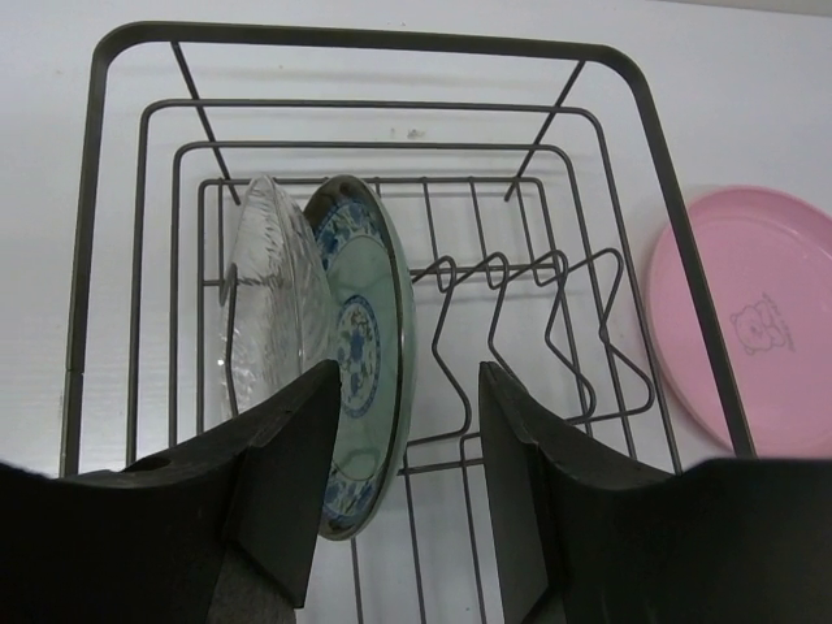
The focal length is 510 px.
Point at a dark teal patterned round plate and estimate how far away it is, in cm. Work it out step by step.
Position in the image: (359, 246)
Endpoints: (355, 179), (371, 516)
Span in pixels = √((371 - 355)² + (516 - 179)²) = 337 px
Real span ≈ 12.6 cm
Distance = focal length · real span / span in pixels = 510 · 12.6 / 337 = 19.1 cm
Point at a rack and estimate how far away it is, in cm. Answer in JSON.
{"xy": [616, 384], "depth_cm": 31.5}
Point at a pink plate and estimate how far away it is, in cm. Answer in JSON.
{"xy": [763, 241], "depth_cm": 37.4}
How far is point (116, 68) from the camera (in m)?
0.324
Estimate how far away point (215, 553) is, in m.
0.064
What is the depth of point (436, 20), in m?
0.385
